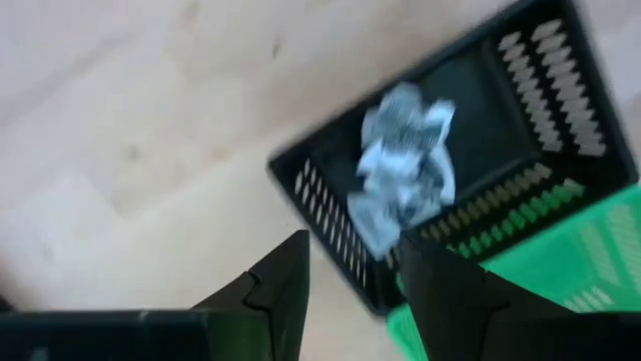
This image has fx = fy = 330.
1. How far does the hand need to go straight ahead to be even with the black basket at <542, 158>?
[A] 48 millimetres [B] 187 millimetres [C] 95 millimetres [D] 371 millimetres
[C]
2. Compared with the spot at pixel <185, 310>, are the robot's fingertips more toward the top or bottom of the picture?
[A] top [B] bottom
[A]
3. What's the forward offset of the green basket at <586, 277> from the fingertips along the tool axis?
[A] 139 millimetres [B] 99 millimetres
[B]
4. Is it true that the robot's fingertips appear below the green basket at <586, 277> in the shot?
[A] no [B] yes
[A]
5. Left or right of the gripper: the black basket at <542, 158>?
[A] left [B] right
[B]
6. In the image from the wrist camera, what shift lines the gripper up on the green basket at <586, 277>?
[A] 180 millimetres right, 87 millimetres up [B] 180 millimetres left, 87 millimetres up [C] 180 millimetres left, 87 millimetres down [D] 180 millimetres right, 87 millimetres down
[D]
